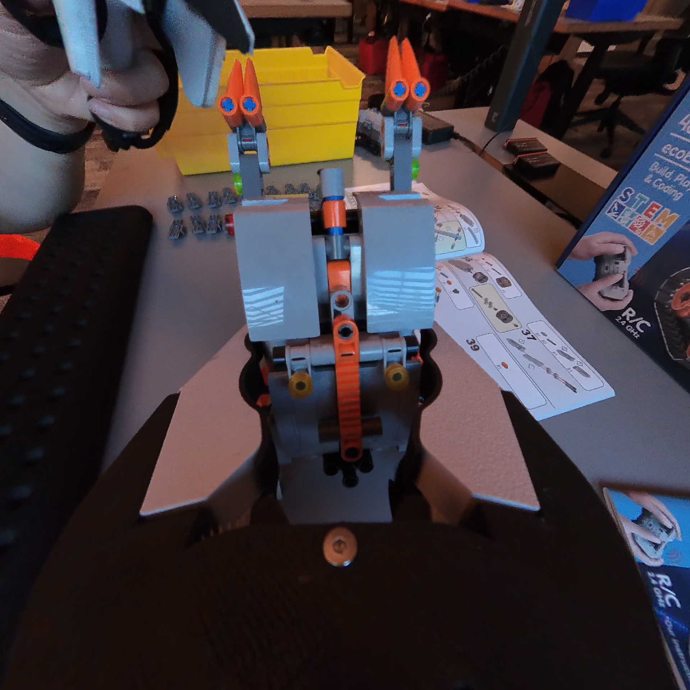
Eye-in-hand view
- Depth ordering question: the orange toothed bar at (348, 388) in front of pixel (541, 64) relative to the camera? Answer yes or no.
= Yes.
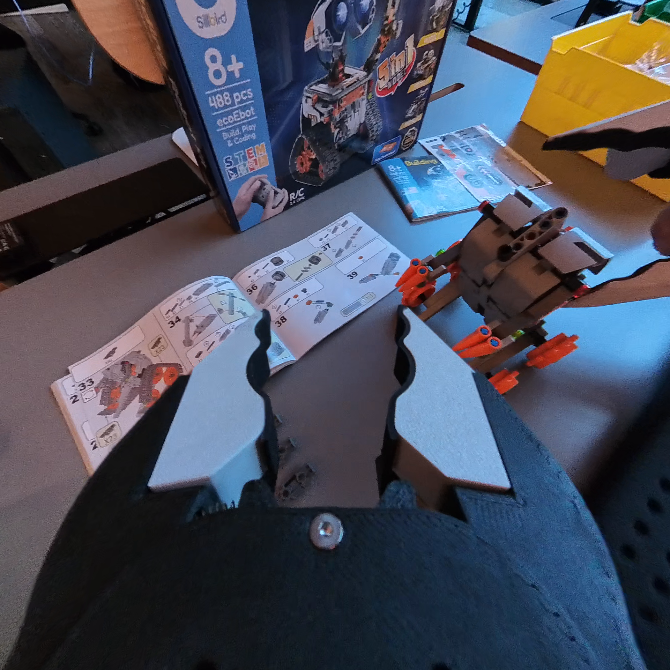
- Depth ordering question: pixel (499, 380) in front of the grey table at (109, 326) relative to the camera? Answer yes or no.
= Yes.
